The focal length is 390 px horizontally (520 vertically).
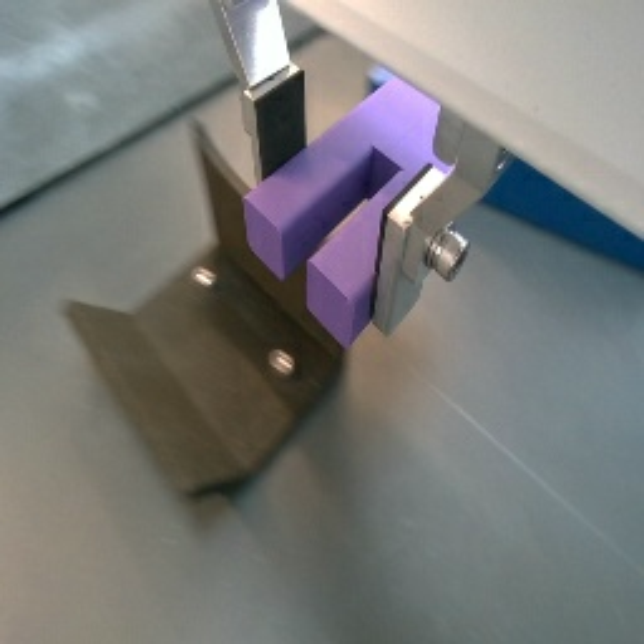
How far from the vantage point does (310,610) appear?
0.564ft

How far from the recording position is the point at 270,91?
133mm

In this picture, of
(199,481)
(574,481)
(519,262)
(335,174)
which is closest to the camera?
(335,174)

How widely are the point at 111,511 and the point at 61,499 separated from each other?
28mm

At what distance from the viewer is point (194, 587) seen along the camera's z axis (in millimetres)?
178

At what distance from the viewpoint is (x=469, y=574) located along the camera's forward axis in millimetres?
177

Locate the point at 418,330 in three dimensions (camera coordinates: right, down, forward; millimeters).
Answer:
(65, 4, 246)

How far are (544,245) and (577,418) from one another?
10.9cm

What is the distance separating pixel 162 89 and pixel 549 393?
14.75 inches

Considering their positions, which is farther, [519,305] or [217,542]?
[519,305]

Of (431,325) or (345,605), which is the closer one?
(345,605)

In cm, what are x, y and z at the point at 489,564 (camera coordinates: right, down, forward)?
(8.0, 8.4, 17.9)

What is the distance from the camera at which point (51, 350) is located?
0.808ft

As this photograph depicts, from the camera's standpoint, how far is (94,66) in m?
0.346

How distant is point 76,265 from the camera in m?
0.284

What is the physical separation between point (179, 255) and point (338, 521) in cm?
18.2

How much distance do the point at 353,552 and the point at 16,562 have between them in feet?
0.526

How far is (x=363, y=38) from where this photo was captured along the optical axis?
0.084 meters

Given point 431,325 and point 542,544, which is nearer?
point 542,544

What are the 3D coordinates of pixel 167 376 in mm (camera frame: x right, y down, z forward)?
(-83, 23, 221)

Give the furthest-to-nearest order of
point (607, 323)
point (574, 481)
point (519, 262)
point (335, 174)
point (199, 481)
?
point (519, 262)
point (607, 323)
point (574, 481)
point (199, 481)
point (335, 174)

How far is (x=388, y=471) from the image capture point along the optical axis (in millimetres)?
202

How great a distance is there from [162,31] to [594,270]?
0.402 m
